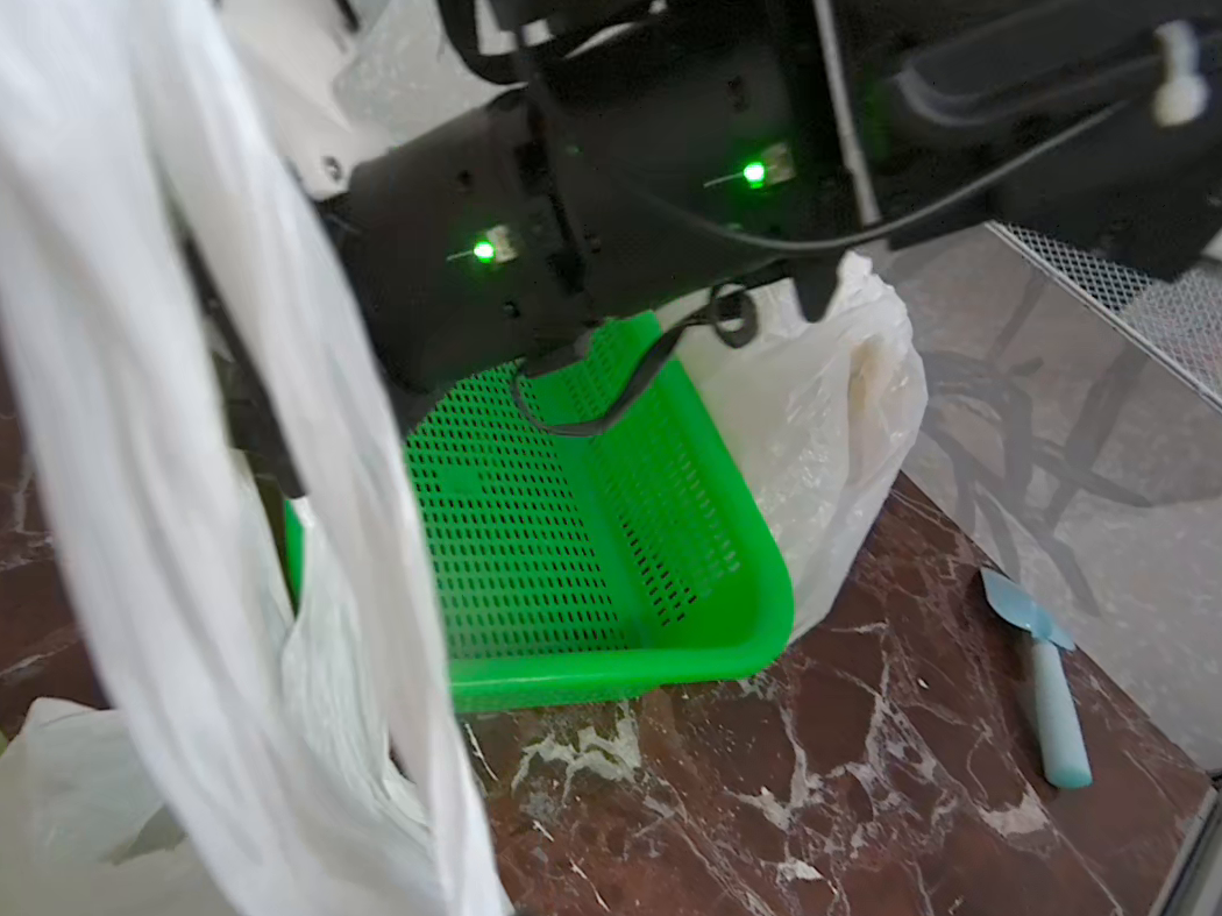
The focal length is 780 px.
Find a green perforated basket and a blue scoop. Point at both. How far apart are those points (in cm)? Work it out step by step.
Green perforated basket: pixel (605, 555), depth ≈ 52.4 cm
Blue scoop: pixel (1054, 701), depth ≈ 56.4 cm
Gap across the image ≈ 34.5 cm
Depth gap = 56.4 - 52.4 = 4.0 cm
Distance = √(gap across the image² + depth gap²) = √(34.5² + 4.0²) = 34.7 cm
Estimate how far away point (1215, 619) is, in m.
0.64
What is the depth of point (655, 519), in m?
0.50
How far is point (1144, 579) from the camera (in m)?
0.67
